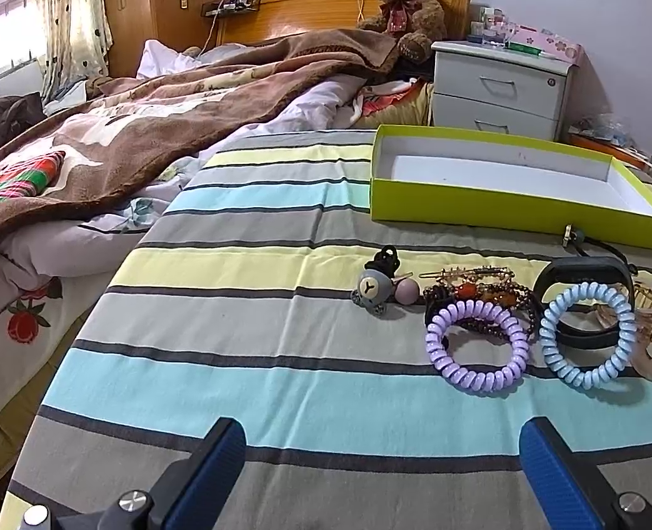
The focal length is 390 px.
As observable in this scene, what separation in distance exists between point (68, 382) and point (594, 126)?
1555 millimetres

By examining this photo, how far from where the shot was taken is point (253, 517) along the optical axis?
126mm

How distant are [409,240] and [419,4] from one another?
3.997 ft

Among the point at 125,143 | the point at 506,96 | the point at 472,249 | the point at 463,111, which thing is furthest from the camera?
the point at 463,111

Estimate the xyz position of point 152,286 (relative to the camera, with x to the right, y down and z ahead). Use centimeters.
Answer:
(-12.2, 1.2, 25.0)

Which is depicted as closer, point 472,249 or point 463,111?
point 472,249

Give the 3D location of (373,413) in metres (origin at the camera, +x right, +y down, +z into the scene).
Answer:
(0.020, 0.066, 0.163)

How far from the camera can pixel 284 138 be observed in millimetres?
472

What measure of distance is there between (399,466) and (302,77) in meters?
0.94

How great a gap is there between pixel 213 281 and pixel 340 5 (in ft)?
5.72

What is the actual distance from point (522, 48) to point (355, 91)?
609 millimetres

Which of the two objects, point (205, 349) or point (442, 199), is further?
point (442, 199)

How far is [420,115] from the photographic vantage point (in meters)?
1.09

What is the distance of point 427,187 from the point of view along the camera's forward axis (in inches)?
10.47

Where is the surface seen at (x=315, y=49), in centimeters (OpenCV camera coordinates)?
(-5.7, -71.0, 112.3)

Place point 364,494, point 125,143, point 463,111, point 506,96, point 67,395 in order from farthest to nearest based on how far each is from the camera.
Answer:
point 463,111, point 506,96, point 125,143, point 67,395, point 364,494

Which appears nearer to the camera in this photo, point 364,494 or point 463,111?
point 364,494

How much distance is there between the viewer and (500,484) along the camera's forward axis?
0.13 m

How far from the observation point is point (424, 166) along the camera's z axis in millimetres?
370

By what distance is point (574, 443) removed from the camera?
13.4 cm

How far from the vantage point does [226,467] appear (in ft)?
0.31

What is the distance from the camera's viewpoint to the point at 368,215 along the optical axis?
11.81 inches

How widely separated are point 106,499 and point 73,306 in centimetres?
43.8
